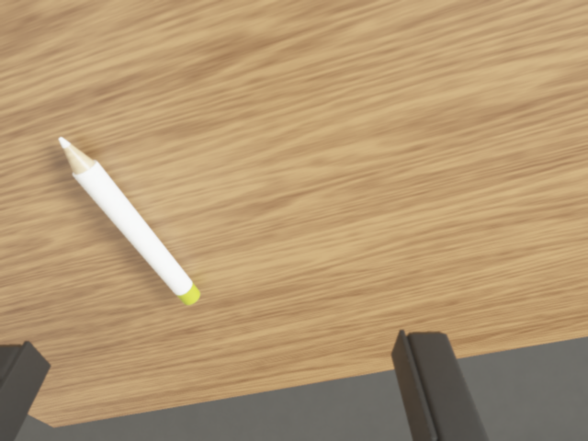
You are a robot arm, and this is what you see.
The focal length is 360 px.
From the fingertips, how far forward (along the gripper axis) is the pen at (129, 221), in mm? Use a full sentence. The approach-axis offset between the TCP and the pen at (129, 221) is 64 mm.
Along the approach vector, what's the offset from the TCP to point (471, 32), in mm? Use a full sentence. The fingertips would come level with point (471, 32) after a forward move of 73 mm.
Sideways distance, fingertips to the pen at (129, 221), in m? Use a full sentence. With respect to the gripper tips, the lateral displacement of the pen at (129, 221) is 0.048 m left.
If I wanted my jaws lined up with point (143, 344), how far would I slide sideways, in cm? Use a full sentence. Laterally, point (143, 344) lies away from the gripper tips by 7.5 cm left.
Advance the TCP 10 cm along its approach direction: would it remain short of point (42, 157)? No.
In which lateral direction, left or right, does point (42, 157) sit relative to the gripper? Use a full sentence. Horizontally, point (42, 157) is offset from the gripper to the left.
